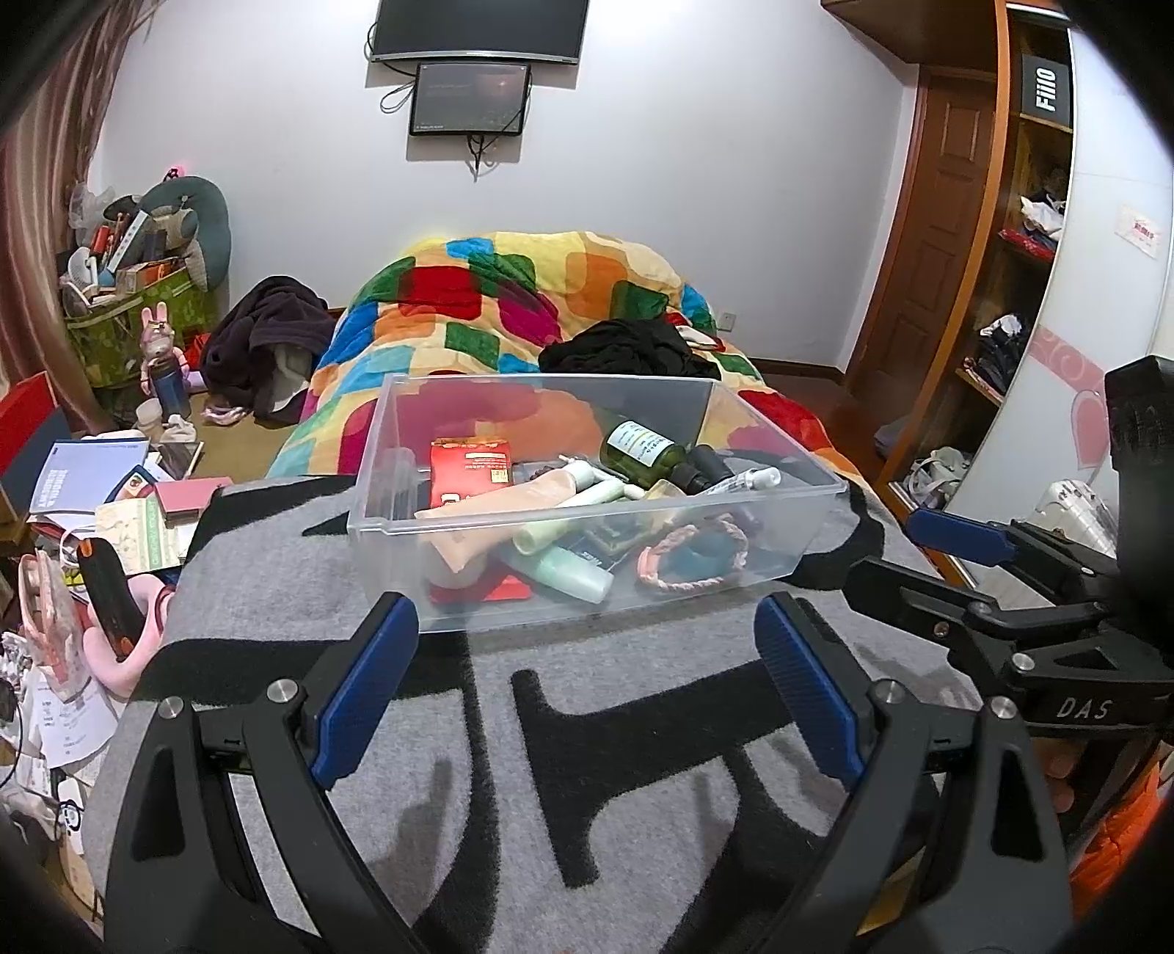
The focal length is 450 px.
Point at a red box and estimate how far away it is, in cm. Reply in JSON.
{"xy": [470, 470], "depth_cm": 28.2}
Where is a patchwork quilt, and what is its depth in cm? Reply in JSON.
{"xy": [514, 294], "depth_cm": 82.0}
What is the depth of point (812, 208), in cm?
168.2
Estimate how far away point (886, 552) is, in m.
0.303
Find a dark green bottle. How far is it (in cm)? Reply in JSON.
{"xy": [646, 456], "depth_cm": 30.4}
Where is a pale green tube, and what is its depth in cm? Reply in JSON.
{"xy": [573, 577], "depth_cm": 20.1}
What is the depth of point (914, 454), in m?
1.305
